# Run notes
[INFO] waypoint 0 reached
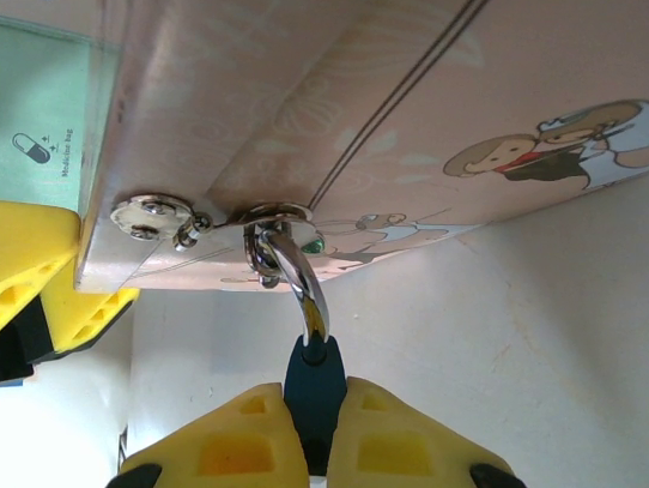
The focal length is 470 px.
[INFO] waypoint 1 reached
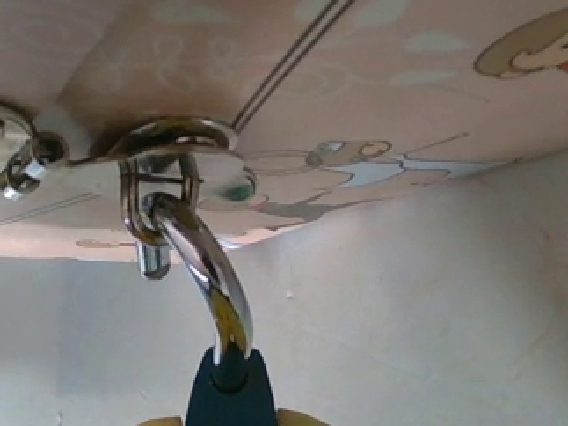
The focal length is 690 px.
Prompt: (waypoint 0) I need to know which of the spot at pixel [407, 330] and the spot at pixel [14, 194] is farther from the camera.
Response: Looking at the spot at pixel [407, 330] and the spot at pixel [14, 194], the one further back is the spot at pixel [14, 194].

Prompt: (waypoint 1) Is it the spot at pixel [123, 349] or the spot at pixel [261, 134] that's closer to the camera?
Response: Of the spot at pixel [261, 134] and the spot at pixel [123, 349], the one nearer the lens is the spot at pixel [261, 134].

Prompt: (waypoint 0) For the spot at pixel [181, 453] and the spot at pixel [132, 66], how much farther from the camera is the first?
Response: The spot at pixel [181, 453] sits deeper in the scene than the spot at pixel [132, 66], by 2.6 cm.

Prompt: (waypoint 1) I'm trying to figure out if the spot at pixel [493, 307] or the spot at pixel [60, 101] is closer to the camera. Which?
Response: The nearer to the camera, of the spot at pixel [493, 307] and the spot at pixel [60, 101], is the spot at pixel [60, 101].

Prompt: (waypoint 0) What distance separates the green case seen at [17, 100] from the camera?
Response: The image puts the green case seen at [17, 100] at a depth of 48.9 cm.

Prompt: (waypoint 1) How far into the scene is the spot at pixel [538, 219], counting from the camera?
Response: The camera is separated from the spot at pixel [538, 219] by 10.1 cm.

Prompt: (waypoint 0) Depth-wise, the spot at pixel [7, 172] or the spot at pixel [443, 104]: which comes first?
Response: Comparing how far the spot at pixel [7, 172] and the spot at pixel [443, 104] are from the camera, the nearer is the spot at pixel [443, 104].

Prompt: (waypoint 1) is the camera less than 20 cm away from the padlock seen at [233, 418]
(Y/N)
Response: Y

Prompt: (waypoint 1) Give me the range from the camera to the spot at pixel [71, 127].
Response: The estimated depth of the spot at pixel [71, 127] from the camera is 6.9 cm.

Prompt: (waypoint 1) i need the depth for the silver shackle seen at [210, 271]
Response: Relative to the camera, the silver shackle seen at [210, 271] sits at a depth of 8.2 cm.

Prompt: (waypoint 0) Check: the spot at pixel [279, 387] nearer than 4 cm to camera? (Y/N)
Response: N

